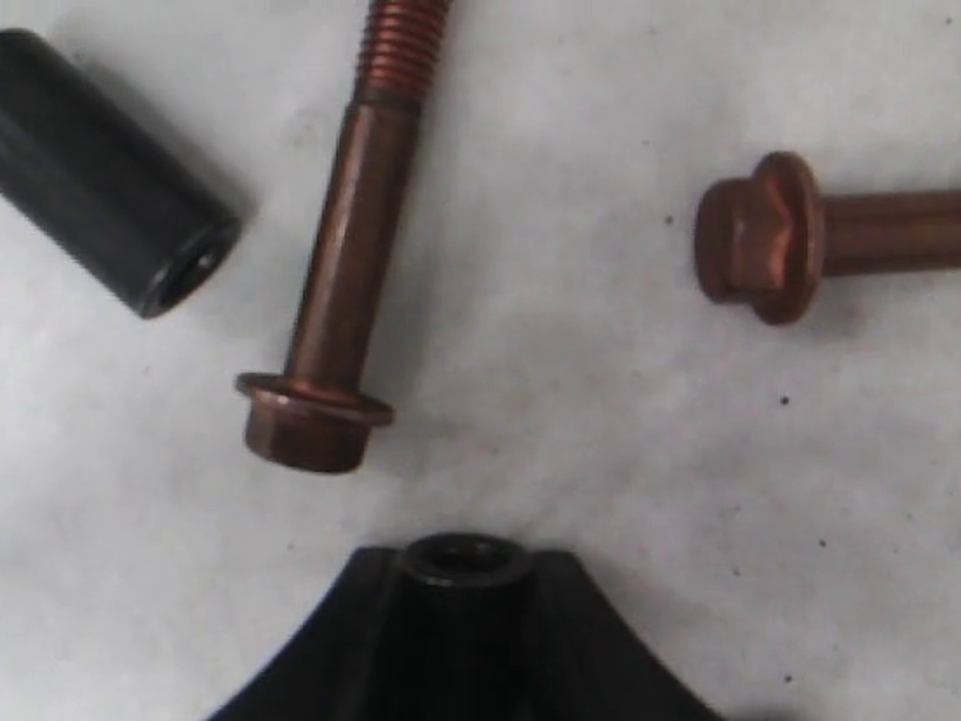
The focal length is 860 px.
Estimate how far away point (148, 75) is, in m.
0.113
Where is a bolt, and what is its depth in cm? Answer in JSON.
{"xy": [312, 422], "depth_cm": 10.4}
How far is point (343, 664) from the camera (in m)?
0.085
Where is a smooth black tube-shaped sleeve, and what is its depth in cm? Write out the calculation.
Position in the image: (11, 105)
Edges: (34, 221), (127, 117)
Size in pixels = √((127 − 34)² + (221 − 117)²) = 140 px
Physical size ≈ 1.7 cm
Depth = focal length × physical size ÷ size in pixels = 860 × 1.7 ÷ 140 = 10.4 cm
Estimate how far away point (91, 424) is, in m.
0.121
